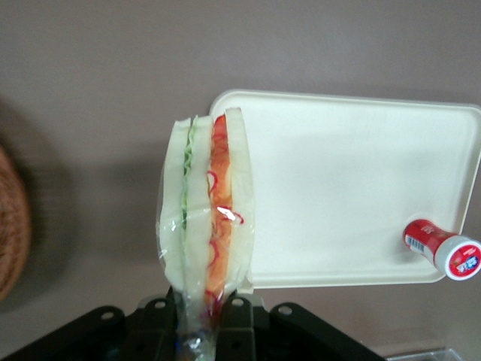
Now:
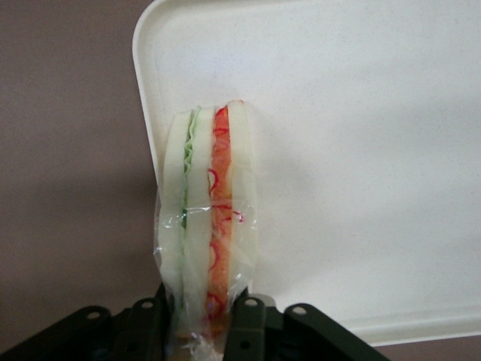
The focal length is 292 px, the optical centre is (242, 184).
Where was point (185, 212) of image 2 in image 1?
moved
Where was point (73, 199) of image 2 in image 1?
[154, 184]
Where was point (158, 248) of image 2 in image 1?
moved
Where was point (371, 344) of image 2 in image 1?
[306, 287]
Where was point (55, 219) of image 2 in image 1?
[140, 194]
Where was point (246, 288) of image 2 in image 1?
on the gripper
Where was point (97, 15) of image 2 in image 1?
[192, 89]
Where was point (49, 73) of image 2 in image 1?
[158, 114]
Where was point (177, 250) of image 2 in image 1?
moved
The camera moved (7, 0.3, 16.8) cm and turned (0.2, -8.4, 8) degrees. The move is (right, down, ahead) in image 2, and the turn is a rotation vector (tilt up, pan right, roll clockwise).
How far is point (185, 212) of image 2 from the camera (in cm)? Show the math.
Same point in image 1: it moved, so can't triangulate
Depth by eye ≈ 14.3 cm
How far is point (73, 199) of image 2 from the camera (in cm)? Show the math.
Same point in image 1: (154, 184)
Lens distortion: small
Without the rotation = (154, 184) rotated by (-0.2, 8.4, -8) degrees = (200, 194)
Parallax in x = 200 - 73 = 127 px
Pixels from centre = 200 - 242 = -42 px
Depth = (focal length · move right - pixels from centre · move ahead) / parallax = (292 · 7 - (-42) · 16.8) / 127 = (2044 - (-705.6)) / 127 = 2749.6 / 127 = 21.7 cm
